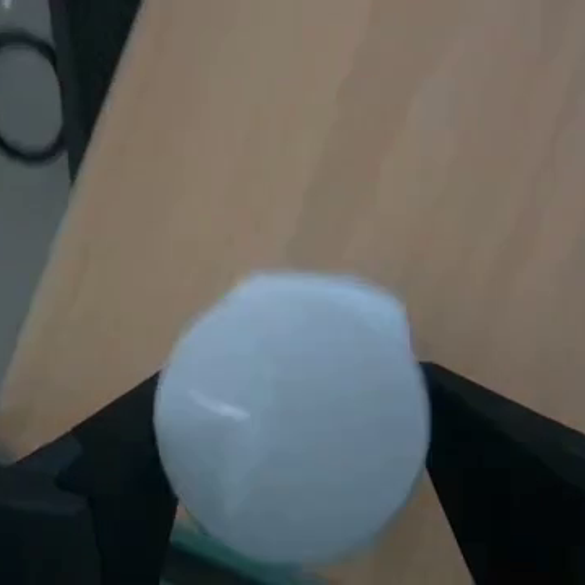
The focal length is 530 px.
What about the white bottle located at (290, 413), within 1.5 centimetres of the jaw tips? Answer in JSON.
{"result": false}

